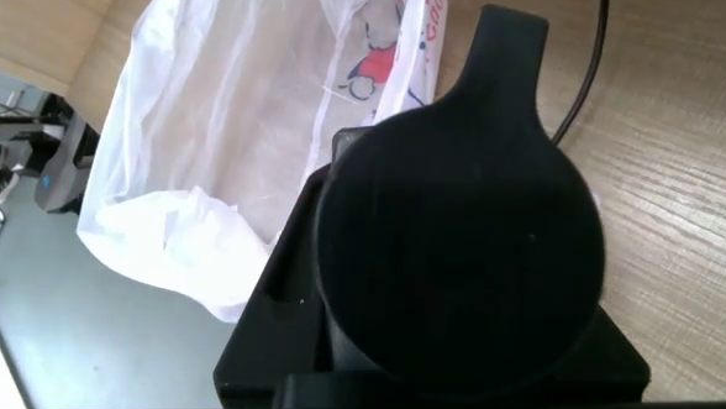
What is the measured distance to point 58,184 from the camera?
1.569 metres

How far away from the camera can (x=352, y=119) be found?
0.337 meters

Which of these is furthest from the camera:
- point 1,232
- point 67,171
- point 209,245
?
point 1,232

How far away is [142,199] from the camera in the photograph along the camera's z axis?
1.042 feet

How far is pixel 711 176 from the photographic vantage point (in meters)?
0.215

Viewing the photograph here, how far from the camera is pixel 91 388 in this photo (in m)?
1.679

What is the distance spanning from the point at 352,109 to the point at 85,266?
202.0 centimetres

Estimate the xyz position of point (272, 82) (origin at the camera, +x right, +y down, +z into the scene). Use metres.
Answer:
(-0.082, -0.112, 0.366)

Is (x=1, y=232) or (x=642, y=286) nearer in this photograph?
(x=642, y=286)

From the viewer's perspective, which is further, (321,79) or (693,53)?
(321,79)

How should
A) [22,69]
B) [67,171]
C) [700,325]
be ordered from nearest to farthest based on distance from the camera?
1. [700,325]
2. [22,69]
3. [67,171]

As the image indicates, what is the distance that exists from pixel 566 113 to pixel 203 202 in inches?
10.00

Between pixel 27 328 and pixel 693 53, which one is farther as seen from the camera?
pixel 27 328

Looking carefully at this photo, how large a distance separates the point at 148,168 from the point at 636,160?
383mm

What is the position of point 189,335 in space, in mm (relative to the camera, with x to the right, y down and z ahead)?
(-620, 469, 1444)

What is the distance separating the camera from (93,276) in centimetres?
181.3

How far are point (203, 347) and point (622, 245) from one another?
4.748 feet

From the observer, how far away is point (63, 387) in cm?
178.5

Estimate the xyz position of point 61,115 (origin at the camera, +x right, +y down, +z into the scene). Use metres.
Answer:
(-1.245, -0.368, 1.647)

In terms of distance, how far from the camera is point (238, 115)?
1.175ft

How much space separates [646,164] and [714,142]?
3.3cm

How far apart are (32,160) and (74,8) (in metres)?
1.507

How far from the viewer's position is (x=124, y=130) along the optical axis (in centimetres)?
33.9
